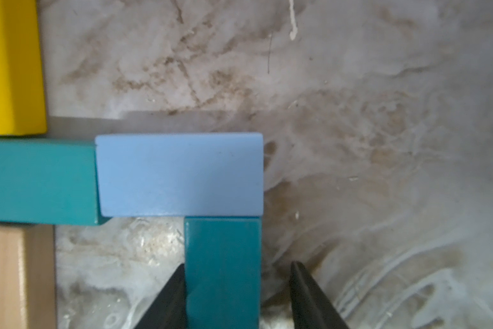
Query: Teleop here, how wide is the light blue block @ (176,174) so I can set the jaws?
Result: 2.8 cm.
